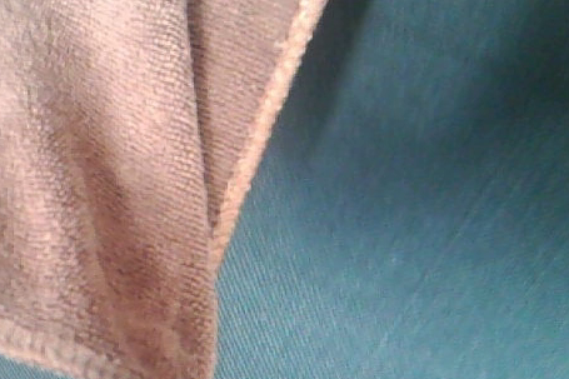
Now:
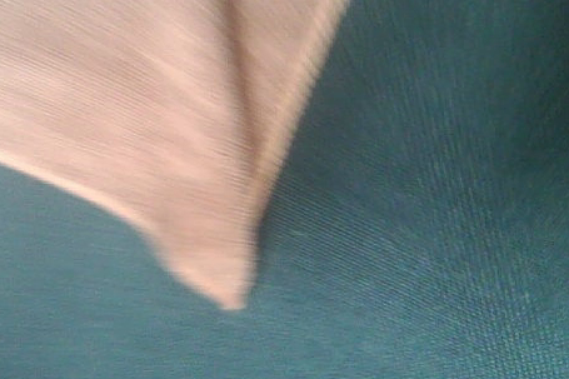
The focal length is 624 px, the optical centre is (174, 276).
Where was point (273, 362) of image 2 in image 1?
out of view
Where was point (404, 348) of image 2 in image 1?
out of view
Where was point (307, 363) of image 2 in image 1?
out of view
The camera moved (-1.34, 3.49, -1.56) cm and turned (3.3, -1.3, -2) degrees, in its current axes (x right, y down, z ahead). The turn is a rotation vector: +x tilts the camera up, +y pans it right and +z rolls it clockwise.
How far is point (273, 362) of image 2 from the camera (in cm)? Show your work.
Same point in image 1: out of view, so can't triangulate
Estimated depth ≈ 25.7 cm
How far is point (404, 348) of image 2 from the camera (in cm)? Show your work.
Same point in image 1: out of view, so can't triangulate
Estimated depth ≈ 24.0 cm
